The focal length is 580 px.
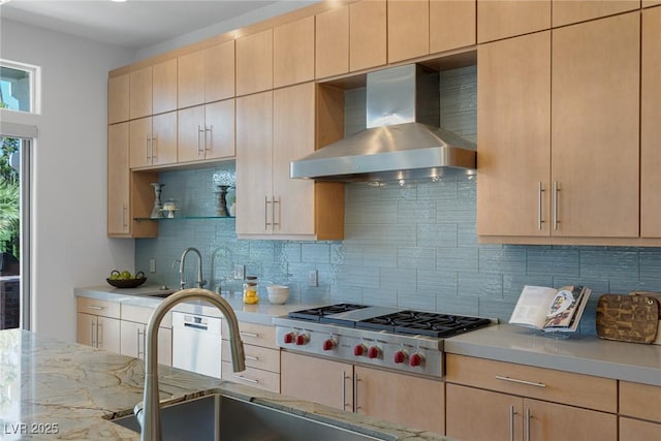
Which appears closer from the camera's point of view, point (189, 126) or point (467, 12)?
point (467, 12)

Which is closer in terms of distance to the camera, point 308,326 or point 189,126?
point 308,326

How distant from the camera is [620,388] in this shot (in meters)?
2.21

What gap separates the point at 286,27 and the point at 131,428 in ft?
9.31

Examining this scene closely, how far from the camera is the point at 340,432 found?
151cm

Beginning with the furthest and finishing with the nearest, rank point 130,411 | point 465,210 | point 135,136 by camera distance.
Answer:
point 135,136, point 465,210, point 130,411

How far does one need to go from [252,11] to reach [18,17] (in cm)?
182

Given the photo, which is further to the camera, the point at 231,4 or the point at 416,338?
the point at 231,4

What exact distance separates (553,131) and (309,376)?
179 cm

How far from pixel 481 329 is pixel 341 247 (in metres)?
1.23

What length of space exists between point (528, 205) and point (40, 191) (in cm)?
384

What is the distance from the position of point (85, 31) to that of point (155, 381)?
441cm

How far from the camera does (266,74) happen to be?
12.7 ft

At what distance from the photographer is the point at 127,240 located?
539 cm

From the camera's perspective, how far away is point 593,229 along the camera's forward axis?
2.58m

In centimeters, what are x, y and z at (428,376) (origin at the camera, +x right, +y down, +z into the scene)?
(46, 74, 275)

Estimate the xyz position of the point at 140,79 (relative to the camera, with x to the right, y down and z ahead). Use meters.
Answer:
(-1.58, -1.18, 4.84)

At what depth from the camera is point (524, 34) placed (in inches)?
109

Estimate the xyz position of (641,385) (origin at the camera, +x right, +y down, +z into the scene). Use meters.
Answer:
(1.16, 0.61, 2.16)

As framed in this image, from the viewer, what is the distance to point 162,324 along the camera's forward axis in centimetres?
416

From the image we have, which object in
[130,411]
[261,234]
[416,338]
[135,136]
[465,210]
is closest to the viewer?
[130,411]

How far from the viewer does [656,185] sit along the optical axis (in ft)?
7.93

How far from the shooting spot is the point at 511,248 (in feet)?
10.3
